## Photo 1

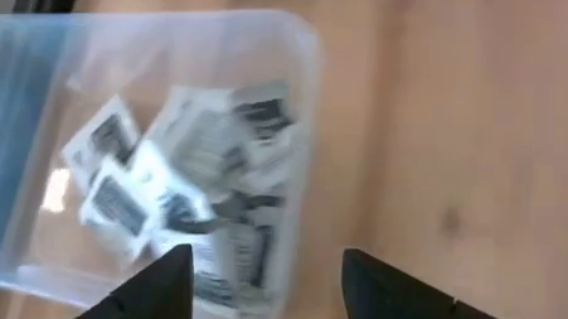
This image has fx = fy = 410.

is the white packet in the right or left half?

left

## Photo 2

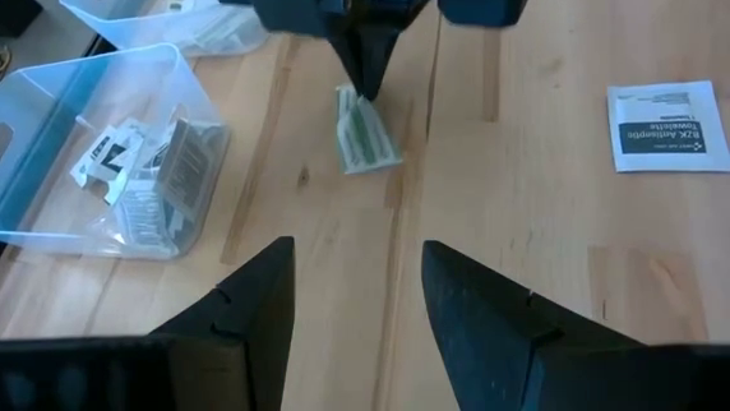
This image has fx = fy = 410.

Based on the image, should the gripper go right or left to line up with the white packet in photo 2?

right

